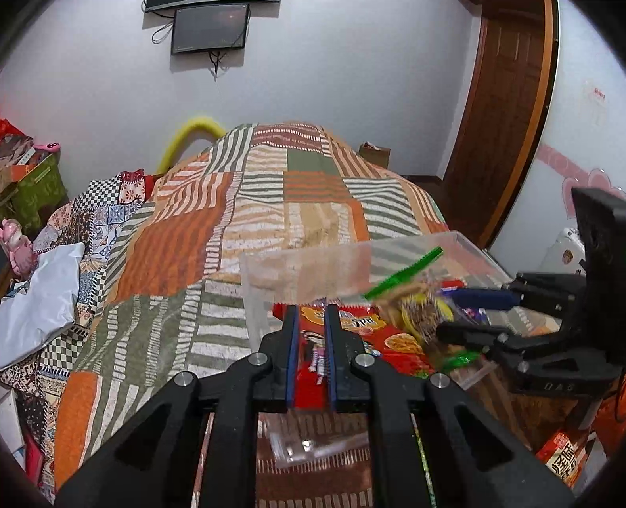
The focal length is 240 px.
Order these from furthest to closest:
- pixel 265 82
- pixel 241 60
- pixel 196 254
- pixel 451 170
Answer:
pixel 451 170, pixel 265 82, pixel 241 60, pixel 196 254

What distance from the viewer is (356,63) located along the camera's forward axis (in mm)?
1184

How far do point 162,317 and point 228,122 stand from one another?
4.412ft

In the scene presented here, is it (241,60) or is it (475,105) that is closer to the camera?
(241,60)

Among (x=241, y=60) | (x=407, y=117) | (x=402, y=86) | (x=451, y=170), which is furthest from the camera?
(x=451, y=170)

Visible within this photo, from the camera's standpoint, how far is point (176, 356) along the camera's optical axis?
0.596 ft

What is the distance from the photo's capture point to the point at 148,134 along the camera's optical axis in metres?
1.036

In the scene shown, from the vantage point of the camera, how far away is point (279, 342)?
9.2 centimetres

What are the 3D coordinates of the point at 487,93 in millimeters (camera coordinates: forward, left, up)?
(1294, -1459, 1340)

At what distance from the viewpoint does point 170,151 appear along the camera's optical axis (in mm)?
1159

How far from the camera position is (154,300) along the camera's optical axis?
0.741 feet

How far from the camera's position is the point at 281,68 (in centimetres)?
109.0

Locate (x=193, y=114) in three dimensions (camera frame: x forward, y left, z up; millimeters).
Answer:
(1087, 678, 785)

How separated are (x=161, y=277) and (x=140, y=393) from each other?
14.7 cm

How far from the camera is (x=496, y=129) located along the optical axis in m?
1.348

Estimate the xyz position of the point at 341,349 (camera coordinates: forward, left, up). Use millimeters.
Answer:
(87, -11, -36)

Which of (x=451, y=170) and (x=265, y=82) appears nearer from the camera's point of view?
(x=265, y=82)

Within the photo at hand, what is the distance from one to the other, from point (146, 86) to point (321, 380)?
1523 mm

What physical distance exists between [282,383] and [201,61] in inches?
58.07

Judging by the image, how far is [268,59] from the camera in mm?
1024

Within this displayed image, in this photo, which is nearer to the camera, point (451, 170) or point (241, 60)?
point (241, 60)

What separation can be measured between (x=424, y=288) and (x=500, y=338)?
8.3cm

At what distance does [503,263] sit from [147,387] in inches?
62.85
